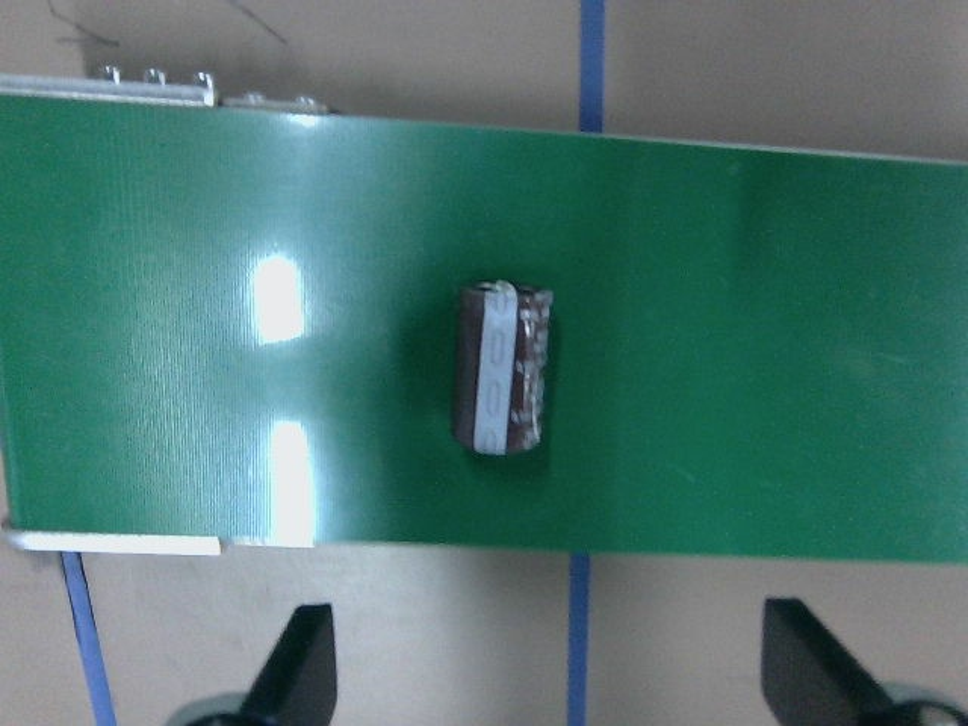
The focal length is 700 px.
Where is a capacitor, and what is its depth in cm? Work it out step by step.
Location: (502, 328)
Opposite edges: (492, 454), (508, 281)
Size in the image = sqrt((508 - 492)**2 + (454 - 281)**2) = 174 px
Real size ~ 5.9 cm
Depth = focal length * real size / size in the image = 700 * 5.9 / 174 = 23.7 cm
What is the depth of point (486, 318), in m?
0.227
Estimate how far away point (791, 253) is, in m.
0.238
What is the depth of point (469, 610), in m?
0.338
